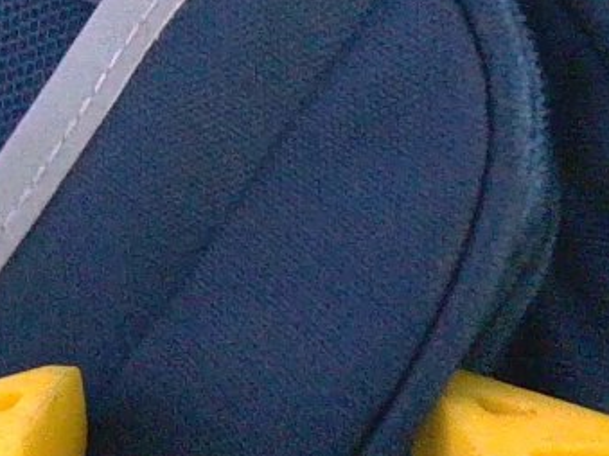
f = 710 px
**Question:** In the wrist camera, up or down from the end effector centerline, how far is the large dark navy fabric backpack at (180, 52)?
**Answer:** Should be 36 mm up.

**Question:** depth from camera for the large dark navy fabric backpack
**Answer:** I'd say 95 mm.

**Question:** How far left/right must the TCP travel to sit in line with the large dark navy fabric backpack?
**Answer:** That's 9 mm to the left.

